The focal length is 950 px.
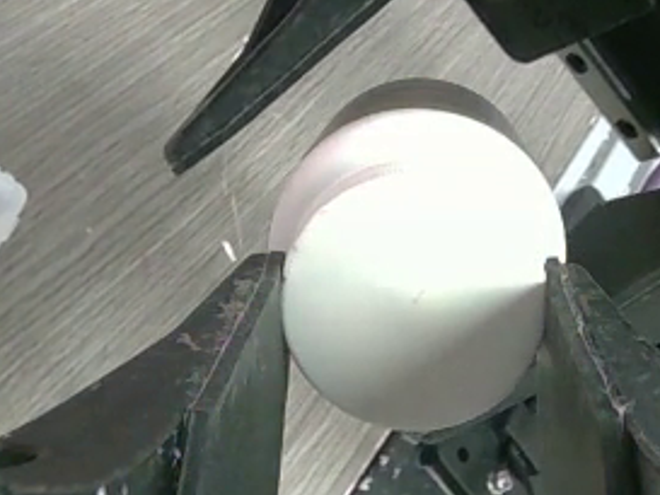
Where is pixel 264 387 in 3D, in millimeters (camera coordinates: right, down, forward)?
(-7, 16, 109)

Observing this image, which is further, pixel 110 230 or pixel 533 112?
pixel 533 112

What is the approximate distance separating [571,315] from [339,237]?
3.5 cm

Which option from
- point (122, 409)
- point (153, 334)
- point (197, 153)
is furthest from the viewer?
point (153, 334)

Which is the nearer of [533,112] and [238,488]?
[238,488]

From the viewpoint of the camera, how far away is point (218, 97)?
16.9 centimetres

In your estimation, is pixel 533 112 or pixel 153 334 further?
pixel 533 112

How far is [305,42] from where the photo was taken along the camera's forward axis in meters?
0.16

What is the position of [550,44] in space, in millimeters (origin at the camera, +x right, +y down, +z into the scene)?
(48, -44, 199)

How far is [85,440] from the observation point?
0.08 metres

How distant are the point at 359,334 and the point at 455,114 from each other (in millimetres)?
40

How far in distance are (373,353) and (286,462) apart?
214 mm

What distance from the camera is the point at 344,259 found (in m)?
0.14

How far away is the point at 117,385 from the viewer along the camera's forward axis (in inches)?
3.81

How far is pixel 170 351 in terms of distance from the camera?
107mm

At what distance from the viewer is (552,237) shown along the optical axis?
0.457ft

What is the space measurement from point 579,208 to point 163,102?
0.24 meters

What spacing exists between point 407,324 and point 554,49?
9.2 cm

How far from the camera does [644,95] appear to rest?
0.20 metres

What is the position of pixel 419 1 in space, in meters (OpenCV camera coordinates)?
(0.045, -0.125, 0.469)

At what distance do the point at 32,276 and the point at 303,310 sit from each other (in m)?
0.19

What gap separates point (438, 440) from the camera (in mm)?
380

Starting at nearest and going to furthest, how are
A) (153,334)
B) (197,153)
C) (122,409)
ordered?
1. (122,409)
2. (197,153)
3. (153,334)
